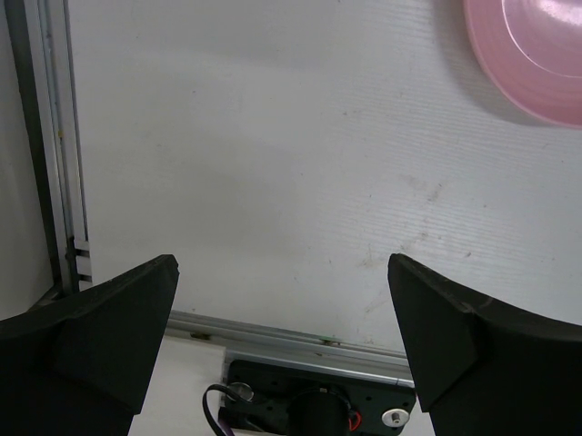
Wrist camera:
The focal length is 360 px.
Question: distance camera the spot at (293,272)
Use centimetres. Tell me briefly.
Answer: Somewhere near 31.9 centimeters.

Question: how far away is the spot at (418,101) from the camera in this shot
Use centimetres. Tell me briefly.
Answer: 25.0 centimeters from the camera.

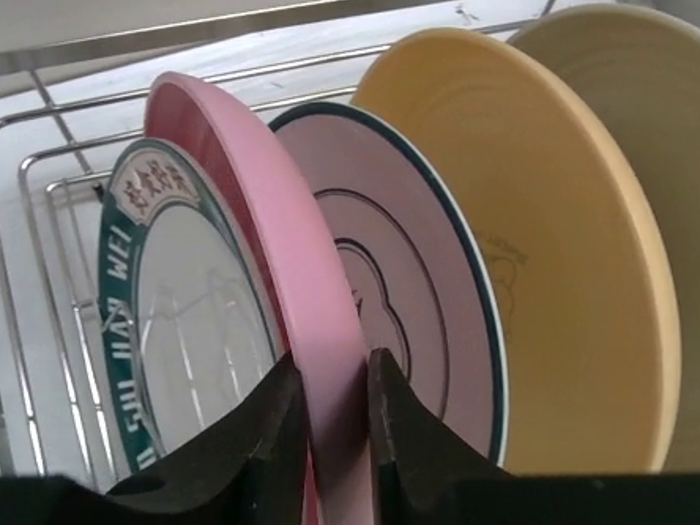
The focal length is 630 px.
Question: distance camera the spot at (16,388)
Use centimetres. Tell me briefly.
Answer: Somewhere near 30.6 centimeters.

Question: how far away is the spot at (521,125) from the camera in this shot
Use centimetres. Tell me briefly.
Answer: 18.5 centimeters from the camera.

